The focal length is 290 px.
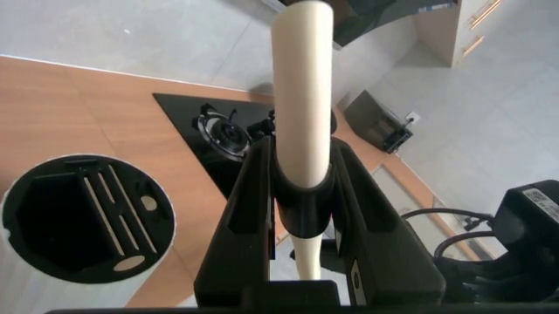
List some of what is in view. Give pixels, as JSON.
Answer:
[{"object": "burner", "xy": [223, 135]}, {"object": "cream handle", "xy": [302, 104]}]

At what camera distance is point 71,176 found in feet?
0.845

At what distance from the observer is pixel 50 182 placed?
0.246m

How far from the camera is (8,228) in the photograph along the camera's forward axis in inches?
8.02

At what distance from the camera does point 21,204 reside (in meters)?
0.222
